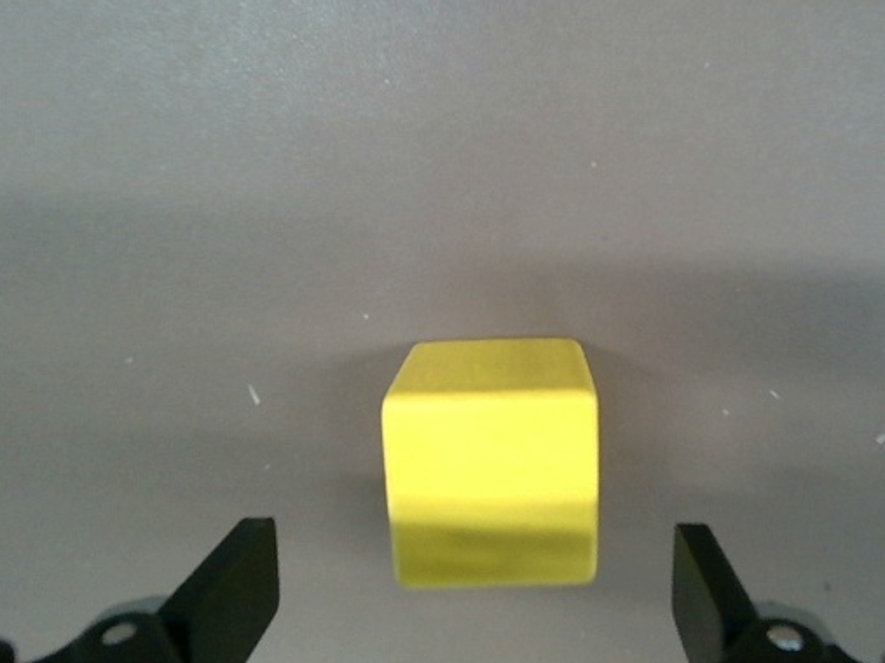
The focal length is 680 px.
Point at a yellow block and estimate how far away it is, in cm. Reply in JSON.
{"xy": [489, 421], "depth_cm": 15.8}
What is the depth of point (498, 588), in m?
0.22
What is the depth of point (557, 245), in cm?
19.6
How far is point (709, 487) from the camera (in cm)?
21.1
